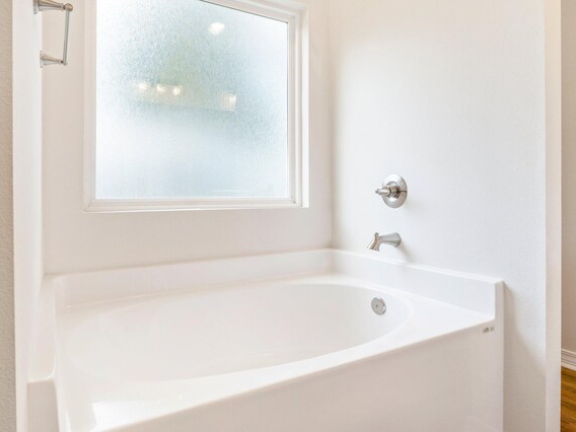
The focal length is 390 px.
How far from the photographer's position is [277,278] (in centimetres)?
197

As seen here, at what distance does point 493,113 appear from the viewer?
1.40 meters

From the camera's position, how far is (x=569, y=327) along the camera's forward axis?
2271 millimetres

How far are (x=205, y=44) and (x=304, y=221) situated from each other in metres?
1.02

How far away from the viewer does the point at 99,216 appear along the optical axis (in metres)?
1.57

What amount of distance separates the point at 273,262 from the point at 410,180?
2.49ft

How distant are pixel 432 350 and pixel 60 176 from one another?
146cm

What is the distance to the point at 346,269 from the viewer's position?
2.06m

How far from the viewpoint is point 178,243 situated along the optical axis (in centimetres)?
174

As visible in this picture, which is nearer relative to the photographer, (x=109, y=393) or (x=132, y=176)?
(x=109, y=393)

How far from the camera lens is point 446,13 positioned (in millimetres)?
1558

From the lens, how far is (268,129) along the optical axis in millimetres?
2119

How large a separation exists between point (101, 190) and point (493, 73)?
5.18ft

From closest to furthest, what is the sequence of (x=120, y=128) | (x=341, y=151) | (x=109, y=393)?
(x=109, y=393)
(x=120, y=128)
(x=341, y=151)

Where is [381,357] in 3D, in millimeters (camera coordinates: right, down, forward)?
(248, 375, 1052)

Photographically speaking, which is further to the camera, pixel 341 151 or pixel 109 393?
pixel 341 151

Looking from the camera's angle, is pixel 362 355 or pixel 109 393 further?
pixel 362 355

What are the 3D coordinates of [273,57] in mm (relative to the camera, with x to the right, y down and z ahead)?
(-82, -863, 2137)

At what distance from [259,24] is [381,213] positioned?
3.90 ft

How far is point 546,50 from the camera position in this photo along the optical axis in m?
1.26

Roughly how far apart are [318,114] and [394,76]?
1.61 ft

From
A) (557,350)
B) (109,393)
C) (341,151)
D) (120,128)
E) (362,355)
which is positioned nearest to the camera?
(109,393)

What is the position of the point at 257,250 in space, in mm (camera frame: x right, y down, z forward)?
(-156, 175, 1960)
